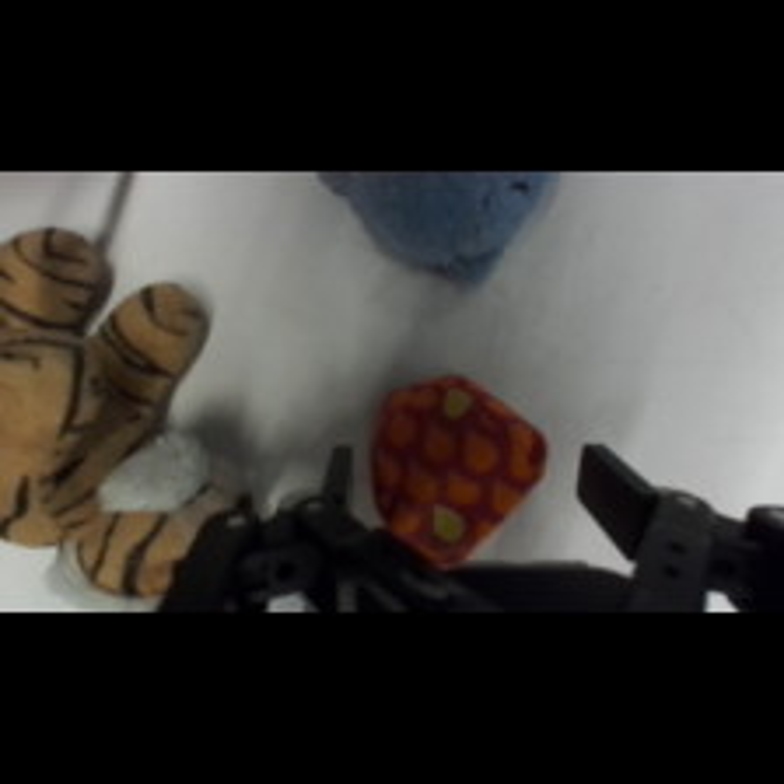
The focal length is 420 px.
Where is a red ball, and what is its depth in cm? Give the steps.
Position in the image: (456, 470)
Opposite edges: (379, 417), (505, 512)
Apparent size = √((505 - 379)² + (512 - 417)²) = 158 px
True size ≈ 5.3 cm
Distance from the camera = focal length · true size / apparent size = 420 · 5.3 / 158 = 14.1 cm
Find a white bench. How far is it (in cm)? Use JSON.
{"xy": [666, 334], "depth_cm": 20.0}
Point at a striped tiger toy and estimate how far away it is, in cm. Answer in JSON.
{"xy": [96, 411], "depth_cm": 12.1}
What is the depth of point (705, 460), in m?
0.211
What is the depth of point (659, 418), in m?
0.205
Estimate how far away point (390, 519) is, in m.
0.148
